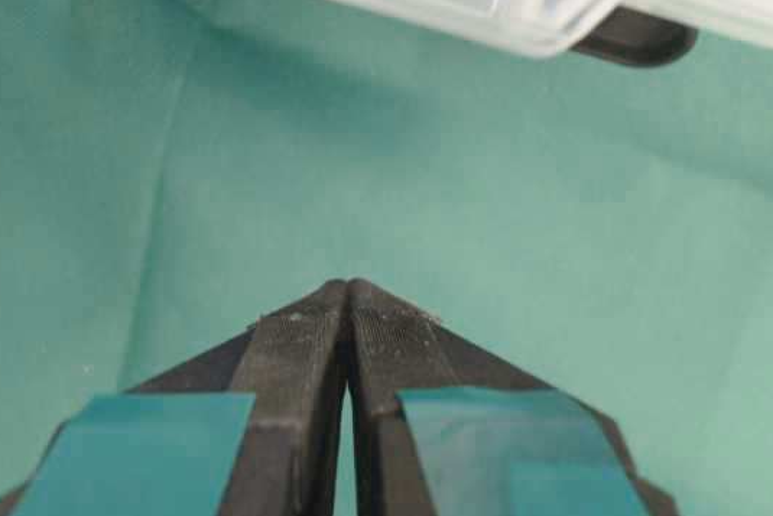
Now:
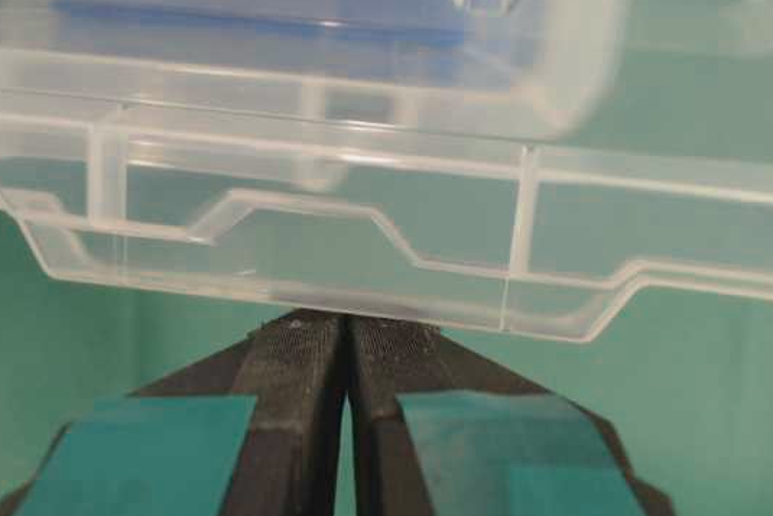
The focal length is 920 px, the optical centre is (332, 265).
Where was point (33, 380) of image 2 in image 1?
[9, 261]
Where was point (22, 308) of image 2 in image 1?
[11, 169]
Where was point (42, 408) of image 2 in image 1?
[13, 296]
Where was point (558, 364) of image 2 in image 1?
[645, 349]
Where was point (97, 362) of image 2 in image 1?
[92, 251]
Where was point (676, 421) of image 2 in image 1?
[765, 439]
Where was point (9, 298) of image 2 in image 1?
out of view
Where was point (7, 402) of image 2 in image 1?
out of view
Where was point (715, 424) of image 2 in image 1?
out of view
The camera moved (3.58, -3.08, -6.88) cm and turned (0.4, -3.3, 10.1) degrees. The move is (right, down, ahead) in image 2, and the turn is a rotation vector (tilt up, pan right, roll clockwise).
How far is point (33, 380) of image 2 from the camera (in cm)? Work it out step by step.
In image 1: (9, 261)
Lens distortion: small
Corrected for the turn = (9, 261) rotated by (-0.4, 3.3, -10.1) degrees = (72, 318)
Shift in y = 318 − 380 = -62 px
Pixels from centre = 318 − 265 = 53 px
Depth = (focal length × move down − pixels from centre × move ahead) ÷ shift = (920 × (-3.08) − 53 × (-6.88)) ÷ (-62) = (-2833.6 − (-364.64)) ÷ (-62) = -2468.96 ÷ (-62) = 39.8 cm
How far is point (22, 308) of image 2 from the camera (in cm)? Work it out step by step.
In image 1: (11, 169)
Lens distortion: small
Corrected for the turn = (11, 169) rotated by (-0.4, 3.3, -10.1) degrees = (58, 229)
Shift in y = 229 − 308 = -79 px
Pixels from centre = 229 − 265 = -36 px
Depth = (focal length × move down − pixels from centre × move ahead) ÷ shift = (920 × (-3.08) − (-36) × (-6.88)) ÷ (-79) = (-2833.6 − 247.68) ÷ (-79) = -3081.28 ÷ (-79) = 39.0 cm
